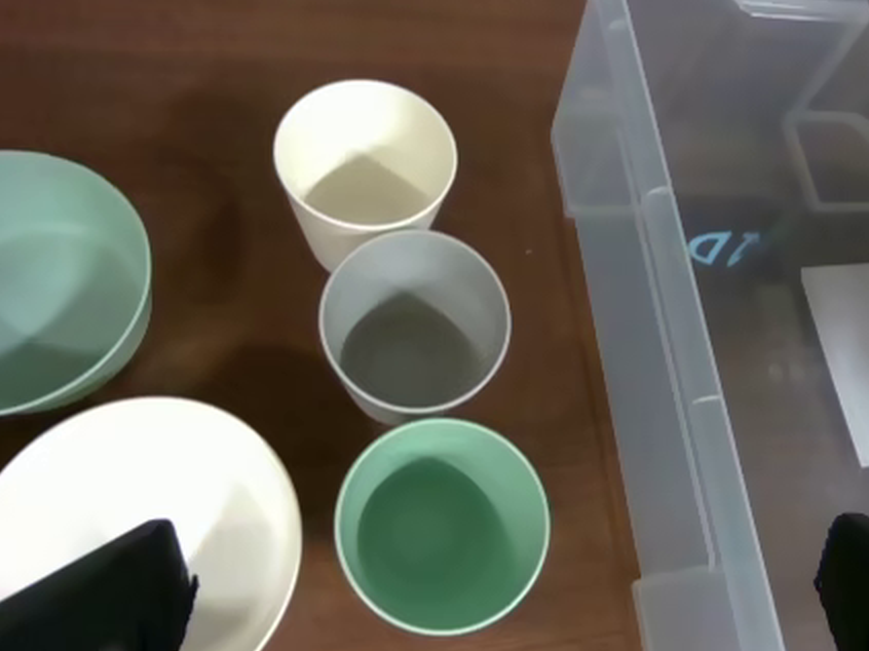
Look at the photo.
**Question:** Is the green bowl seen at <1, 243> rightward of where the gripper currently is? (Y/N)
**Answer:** N

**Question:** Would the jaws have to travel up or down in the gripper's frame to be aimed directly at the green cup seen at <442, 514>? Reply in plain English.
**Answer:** In gripper coordinates, pointing straight at the green cup seen at <442, 514> requires the gripper to move down.

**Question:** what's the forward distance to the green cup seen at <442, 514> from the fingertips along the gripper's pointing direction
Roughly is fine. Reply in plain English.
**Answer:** In the pointing direction, the distance still to close between the jaws and the green cup seen at <442, 514> is 17cm.

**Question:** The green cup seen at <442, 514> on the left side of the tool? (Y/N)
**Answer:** Y

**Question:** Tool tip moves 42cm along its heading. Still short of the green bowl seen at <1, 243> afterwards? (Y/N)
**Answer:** N

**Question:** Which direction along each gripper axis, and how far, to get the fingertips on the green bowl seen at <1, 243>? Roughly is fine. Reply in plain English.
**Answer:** Measured from the fingertips in the end effector's frame, the green bowl seen at <1, 243> lies 25cm to the left, 4cm down and 23cm forward.

